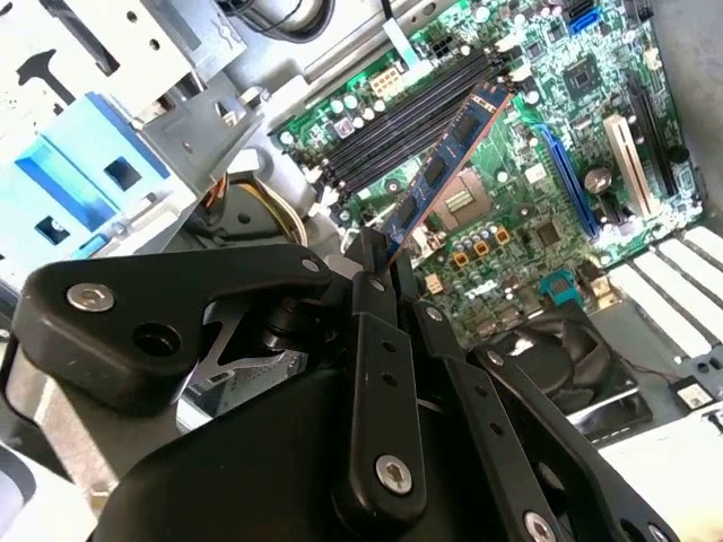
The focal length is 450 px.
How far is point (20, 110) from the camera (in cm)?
16.8
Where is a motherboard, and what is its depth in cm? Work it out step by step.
Location: (581, 175)
Opposite edges: (430, 22), (611, 302)
Apparent span = sqrt((611 - 430)^2 + (302 - 22)^2) = 333 px
Physical span: about 25.2 cm
Depth = focal length * physical span / apparent span = 450 * 25.2 / 333 = 34.1 cm
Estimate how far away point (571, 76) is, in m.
0.30
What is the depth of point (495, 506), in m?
0.07
